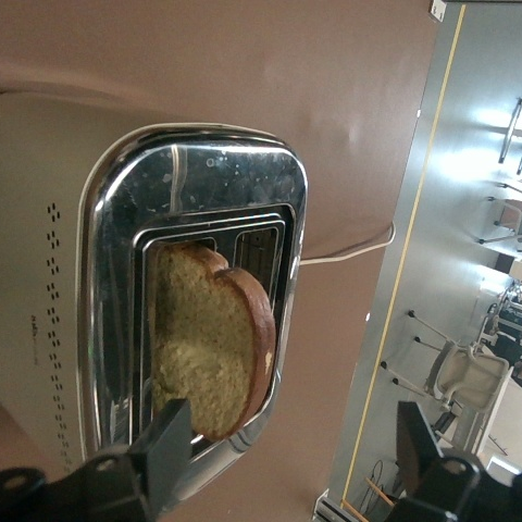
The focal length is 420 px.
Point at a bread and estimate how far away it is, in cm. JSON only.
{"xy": [215, 339], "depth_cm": 22.2}
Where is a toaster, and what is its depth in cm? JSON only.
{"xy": [89, 184], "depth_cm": 18.1}
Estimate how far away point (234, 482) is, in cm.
68.1
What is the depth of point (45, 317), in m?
0.216
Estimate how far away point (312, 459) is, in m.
0.908
